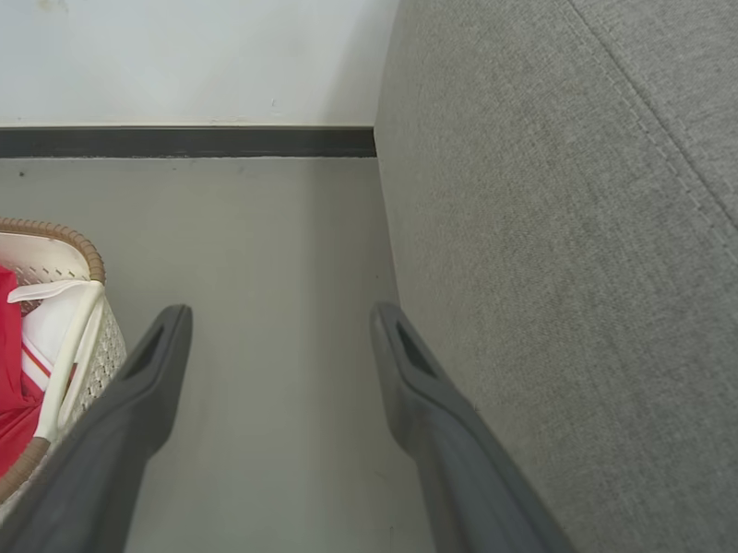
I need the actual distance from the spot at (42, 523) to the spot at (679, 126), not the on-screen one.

Estimated: 0.19m.

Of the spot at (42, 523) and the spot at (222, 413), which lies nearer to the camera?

The nearer one is the spot at (42, 523).

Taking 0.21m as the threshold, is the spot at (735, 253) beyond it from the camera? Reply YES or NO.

NO

